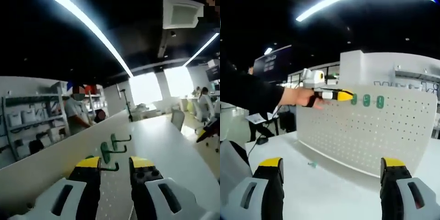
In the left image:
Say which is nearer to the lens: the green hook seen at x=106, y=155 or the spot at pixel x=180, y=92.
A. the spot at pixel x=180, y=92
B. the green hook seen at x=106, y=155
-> B. the green hook seen at x=106, y=155
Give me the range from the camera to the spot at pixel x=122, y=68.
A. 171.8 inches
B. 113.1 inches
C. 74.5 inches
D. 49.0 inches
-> A. 171.8 inches
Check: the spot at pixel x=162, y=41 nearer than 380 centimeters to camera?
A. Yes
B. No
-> A. Yes
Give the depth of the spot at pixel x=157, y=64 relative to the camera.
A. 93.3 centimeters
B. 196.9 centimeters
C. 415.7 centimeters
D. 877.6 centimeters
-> C. 415.7 centimeters
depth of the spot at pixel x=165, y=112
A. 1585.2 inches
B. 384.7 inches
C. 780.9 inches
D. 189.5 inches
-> D. 189.5 inches
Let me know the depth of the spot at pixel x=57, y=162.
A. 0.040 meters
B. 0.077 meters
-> B. 0.077 meters
